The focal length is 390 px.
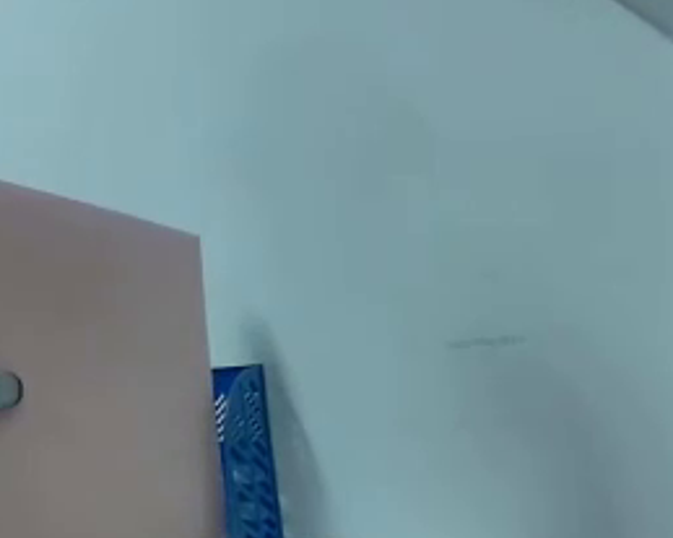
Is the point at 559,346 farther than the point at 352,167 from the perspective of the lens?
No

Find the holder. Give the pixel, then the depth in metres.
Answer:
(245,458), 0.405 metres

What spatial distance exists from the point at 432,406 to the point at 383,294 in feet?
0.476

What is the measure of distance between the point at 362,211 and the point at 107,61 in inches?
19.99

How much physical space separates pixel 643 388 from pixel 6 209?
2.198ft

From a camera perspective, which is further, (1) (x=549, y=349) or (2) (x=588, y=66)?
(2) (x=588, y=66)

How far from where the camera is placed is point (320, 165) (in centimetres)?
50.3

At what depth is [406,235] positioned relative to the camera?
474 mm

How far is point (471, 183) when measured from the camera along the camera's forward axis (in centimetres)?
47.4

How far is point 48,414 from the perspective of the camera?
225mm

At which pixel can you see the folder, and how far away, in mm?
(76, 391), 247 mm

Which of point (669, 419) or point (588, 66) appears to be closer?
point (669, 419)

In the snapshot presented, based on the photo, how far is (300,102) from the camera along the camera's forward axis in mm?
521

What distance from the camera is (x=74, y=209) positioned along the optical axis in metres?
0.287

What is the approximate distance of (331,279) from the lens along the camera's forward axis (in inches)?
18.79

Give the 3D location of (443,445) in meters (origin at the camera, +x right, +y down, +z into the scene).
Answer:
(0.130, 0.205, 0.426)

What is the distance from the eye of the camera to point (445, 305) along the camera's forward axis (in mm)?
455

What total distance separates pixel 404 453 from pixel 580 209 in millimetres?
367

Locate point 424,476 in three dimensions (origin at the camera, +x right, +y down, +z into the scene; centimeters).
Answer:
(11.1, 24.5, 42.2)
